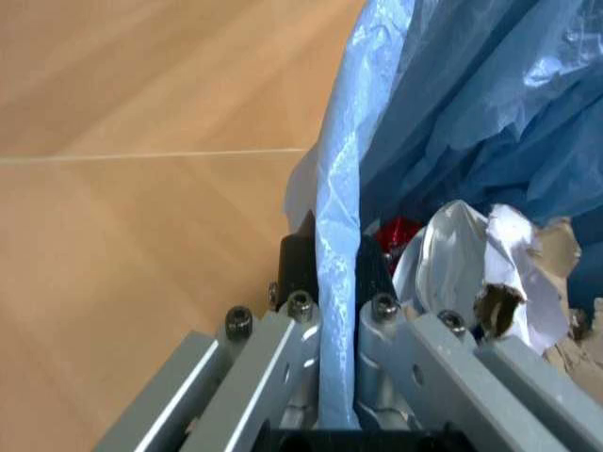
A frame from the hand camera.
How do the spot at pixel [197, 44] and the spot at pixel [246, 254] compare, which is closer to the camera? the spot at pixel [246, 254]
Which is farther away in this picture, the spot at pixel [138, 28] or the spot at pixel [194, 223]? the spot at pixel [138, 28]
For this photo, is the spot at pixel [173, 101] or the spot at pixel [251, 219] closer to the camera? the spot at pixel [251, 219]
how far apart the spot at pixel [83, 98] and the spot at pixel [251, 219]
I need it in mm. about 366 mm
